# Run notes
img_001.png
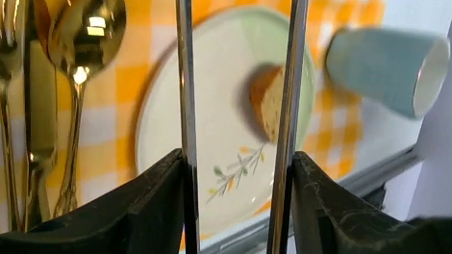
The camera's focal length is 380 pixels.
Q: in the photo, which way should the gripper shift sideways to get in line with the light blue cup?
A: right
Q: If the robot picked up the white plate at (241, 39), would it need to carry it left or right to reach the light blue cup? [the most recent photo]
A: right
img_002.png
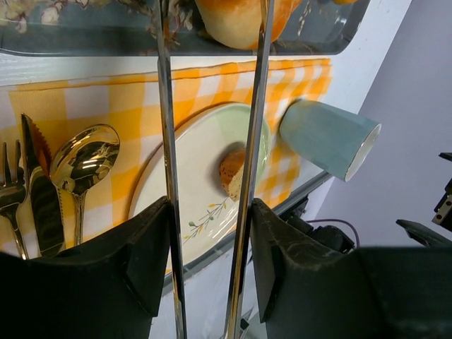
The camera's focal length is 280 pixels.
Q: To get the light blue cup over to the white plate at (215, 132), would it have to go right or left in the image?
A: left
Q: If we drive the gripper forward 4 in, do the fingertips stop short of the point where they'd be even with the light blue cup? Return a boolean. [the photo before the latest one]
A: true
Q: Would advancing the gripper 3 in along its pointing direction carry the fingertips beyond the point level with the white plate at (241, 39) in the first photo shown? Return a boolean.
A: false
